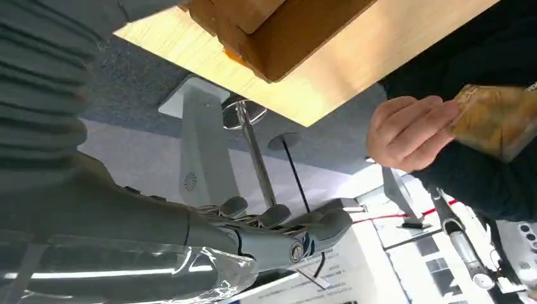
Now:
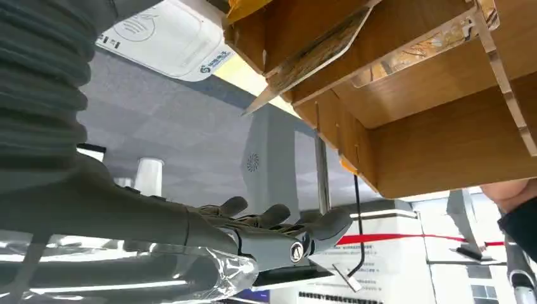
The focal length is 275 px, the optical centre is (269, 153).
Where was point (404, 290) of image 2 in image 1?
[371, 282]
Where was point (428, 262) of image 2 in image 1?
[384, 249]
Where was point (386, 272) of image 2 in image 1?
[351, 270]
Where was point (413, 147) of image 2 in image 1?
[287, 32]
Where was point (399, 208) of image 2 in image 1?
[348, 205]
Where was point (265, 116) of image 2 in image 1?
[193, 134]
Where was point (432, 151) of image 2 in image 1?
[301, 27]
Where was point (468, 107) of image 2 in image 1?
out of view
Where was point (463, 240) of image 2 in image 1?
[404, 215]
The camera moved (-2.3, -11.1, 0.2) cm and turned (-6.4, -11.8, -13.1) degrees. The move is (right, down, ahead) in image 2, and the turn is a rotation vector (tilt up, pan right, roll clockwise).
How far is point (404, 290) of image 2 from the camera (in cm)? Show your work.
In image 1: (371, 282)
Lens distortion: small
Corrected for the turn = (371, 282) rotated by (6.4, 11.8, 13.1) degrees = (403, 283)
Disparity in y = 283 - 290 = -7 px, too small to triangulate
Depth by eye ≈ 427.2 cm
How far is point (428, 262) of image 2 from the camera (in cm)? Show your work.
In image 1: (384, 249)
Lens distortion: small
Corrected for the turn = (384, 249) rotated by (6.4, 11.8, 13.1) degrees = (427, 255)
Disparity in y = 255 - 262 = -7 px, too small to triangulate
Depth by eye ≈ 485.6 cm
